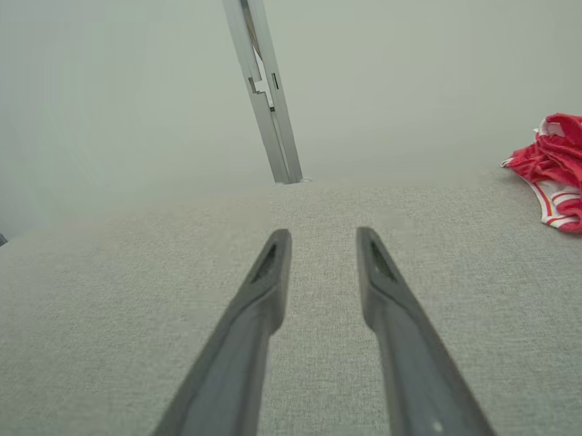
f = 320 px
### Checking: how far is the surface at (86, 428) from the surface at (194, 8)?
28.6 inches

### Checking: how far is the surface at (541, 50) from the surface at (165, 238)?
30.6 inches

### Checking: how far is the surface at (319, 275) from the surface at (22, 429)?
9.8 inches

